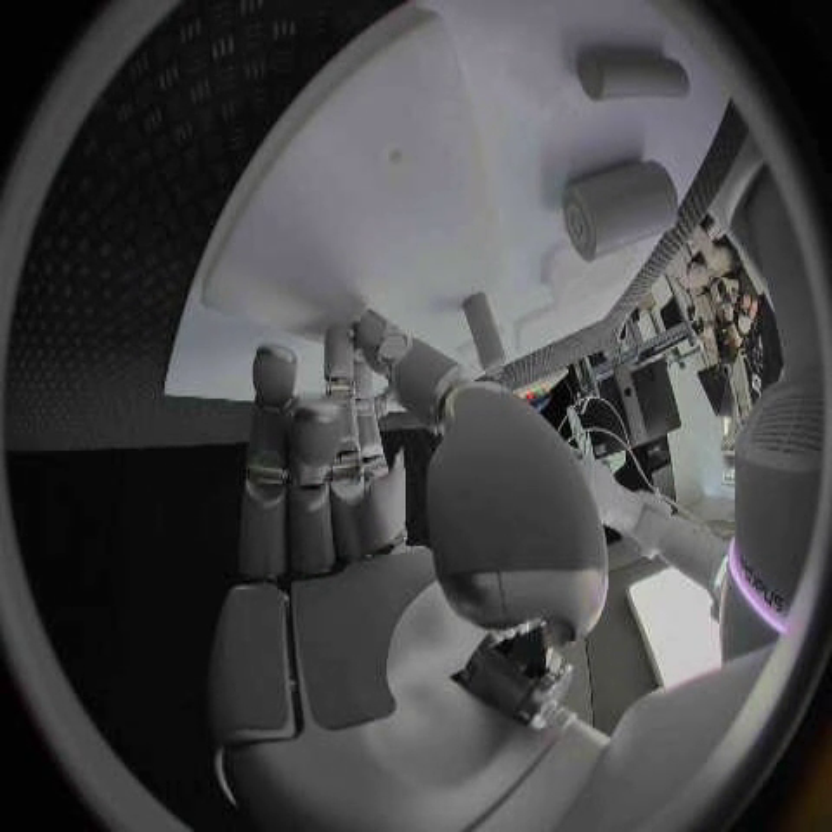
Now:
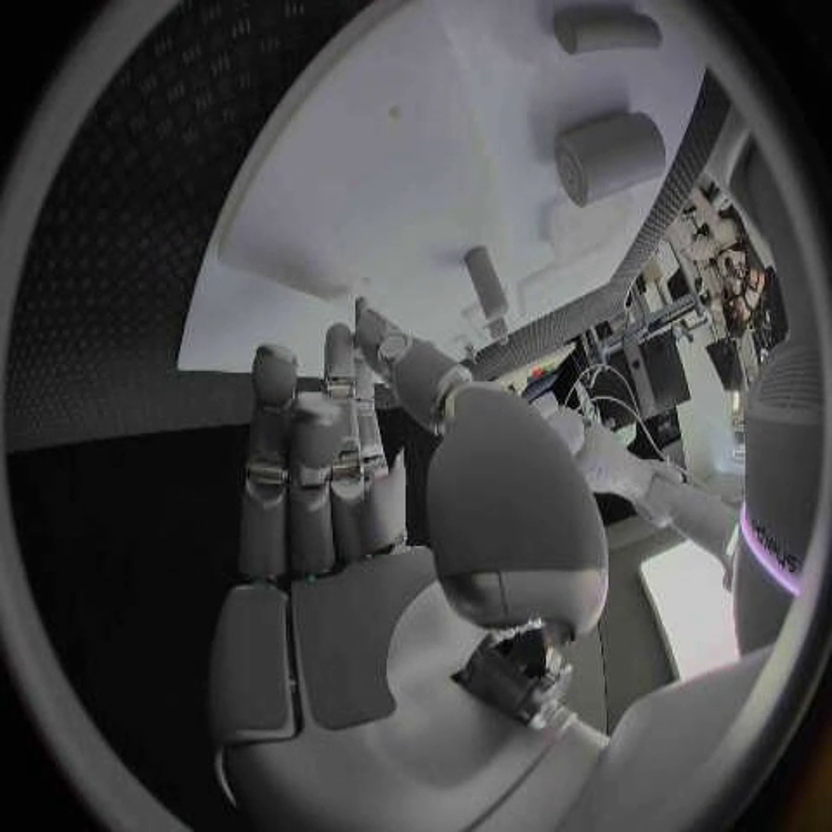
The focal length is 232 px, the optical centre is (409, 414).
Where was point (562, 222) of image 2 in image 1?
[564, 270]
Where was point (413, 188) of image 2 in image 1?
[410, 235]
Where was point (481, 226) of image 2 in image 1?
[480, 272]
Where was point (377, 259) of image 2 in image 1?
[369, 303]
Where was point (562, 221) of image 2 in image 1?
[564, 268]
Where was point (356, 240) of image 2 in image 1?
[347, 285]
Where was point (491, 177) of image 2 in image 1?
[495, 224]
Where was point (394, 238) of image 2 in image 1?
[388, 284]
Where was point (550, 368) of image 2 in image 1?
[542, 391]
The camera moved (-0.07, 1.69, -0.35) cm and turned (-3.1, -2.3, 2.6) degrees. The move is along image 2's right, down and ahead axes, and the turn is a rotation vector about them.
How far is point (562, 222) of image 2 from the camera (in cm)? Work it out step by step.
Match in image 1: (564, 270)
Lens distortion: too large to triangulate
Depth ≈ 13.4 cm
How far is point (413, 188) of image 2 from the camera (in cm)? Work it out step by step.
Match in image 1: (410, 235)
Lens distortion: too large to triangulate
Depth ≈ 8.3 cm
